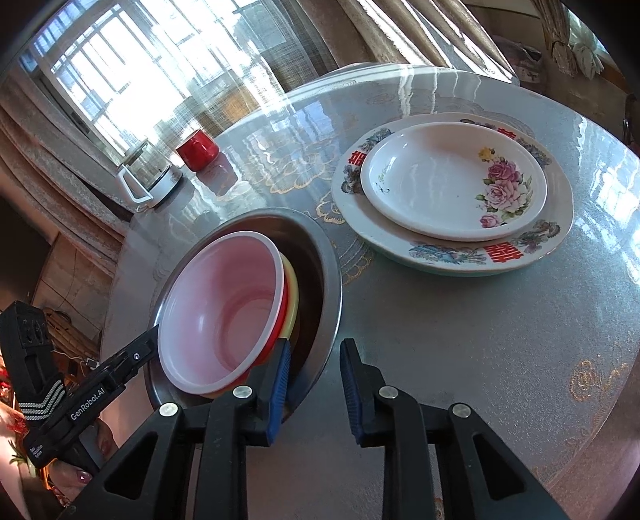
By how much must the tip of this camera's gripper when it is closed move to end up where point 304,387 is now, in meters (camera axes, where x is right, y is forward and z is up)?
(-0.006, -0.026, -0.013)

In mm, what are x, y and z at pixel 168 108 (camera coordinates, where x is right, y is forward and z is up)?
(-617, 706, 716)

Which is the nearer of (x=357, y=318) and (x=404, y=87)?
(x=357, y=318)

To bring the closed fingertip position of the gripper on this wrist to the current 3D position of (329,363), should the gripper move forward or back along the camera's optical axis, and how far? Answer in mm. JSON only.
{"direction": "forward", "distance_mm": 28}

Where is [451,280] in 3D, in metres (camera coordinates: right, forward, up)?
(0.093, 0.149, -0.001)

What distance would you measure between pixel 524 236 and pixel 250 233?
17.9 centimetres

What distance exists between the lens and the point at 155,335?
0.163 meters

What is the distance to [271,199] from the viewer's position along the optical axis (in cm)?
29.4

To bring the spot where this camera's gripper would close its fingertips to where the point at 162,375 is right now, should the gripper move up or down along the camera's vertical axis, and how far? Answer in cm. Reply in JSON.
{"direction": "down", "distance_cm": 4.1}

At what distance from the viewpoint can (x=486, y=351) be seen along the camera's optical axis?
0.116 meters

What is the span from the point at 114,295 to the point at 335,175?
521 mm

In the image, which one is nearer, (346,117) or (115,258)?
(346,117)

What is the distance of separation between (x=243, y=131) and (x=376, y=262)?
1.935 ft

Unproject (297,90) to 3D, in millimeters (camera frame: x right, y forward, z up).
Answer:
(-57, 618, 607)

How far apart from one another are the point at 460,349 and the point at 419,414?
83 mm

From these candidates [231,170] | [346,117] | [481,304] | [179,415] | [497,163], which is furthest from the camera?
[231,170]

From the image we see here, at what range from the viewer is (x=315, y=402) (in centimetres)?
14.6

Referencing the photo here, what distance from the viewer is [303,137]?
36.3cm

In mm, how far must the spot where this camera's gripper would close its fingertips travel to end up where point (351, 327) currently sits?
42

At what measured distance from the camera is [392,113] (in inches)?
11.86

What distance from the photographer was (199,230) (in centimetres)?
34.1

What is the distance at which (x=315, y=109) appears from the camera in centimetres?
42.9

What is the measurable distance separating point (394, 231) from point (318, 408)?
123 millimetres

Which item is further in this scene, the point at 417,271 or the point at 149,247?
the point at 149,247

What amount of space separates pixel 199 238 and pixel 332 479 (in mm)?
330

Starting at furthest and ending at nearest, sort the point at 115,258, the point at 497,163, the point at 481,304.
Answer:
the point at 115,258
the point at 497,163
the point at 481,304

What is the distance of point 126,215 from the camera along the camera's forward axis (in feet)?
2.628
